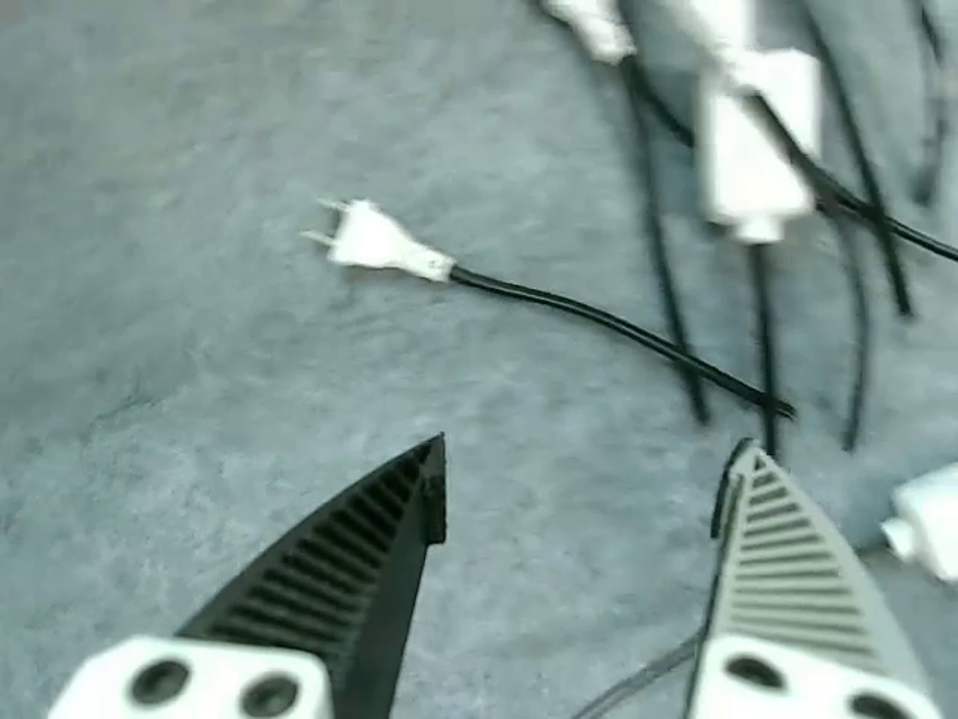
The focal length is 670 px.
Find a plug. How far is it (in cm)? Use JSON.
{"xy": [367, 238], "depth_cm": 23.5}
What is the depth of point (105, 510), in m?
0.266
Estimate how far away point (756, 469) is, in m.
0.116
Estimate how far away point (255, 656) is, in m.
0.076
